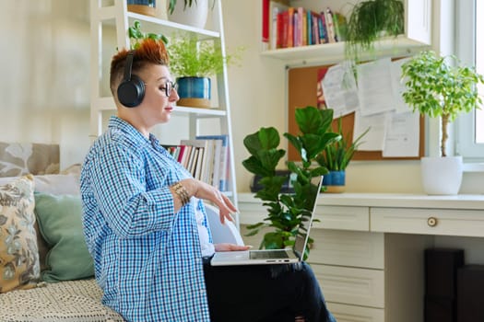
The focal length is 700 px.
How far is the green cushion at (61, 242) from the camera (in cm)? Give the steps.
Edge pixels: (59, 194), (68, 280)
Physical span ≈ 25.8 cm
Span in pixels = √((68 - 59)² + (280 - 194)²) = 86 px
Distance from the camera = focal length × physical span / span in pixels = 700 × 25.8 / 86 = 210.0 cm
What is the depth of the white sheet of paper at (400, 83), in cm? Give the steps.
Edge pixels: (399, 59), (402, 113)
Physical span ≈ 24.1 cm
Span in pixels = √((402 - 399)² + (113 - 59)²) = 54 px
Distance from the camera = focal length × physical span / span in pixels = 700 × 24.1 / 54 = 312.4 cm
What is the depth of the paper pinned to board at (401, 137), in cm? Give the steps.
Edge pixels: (401, 112), (401, 158)
Physical span ≈ 20.2 cm
Span in pixels = 158 - 112 = 46 px
Distance from the camera = focal length × physical span / span in pixels = 700 × 20.2 / 46 = 307.4 cm
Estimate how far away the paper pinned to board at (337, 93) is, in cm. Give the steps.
Edge pixels: (332, 65), (347, 114)
Physical span ≈ 23.9 cm
Span in pixels = √((347 - 332)² + (114 - 65)²) = 51 px
Distance from the camera = focal length × physical span / span in pixels = 700 × 23.9 / 51 = 328.0 cm
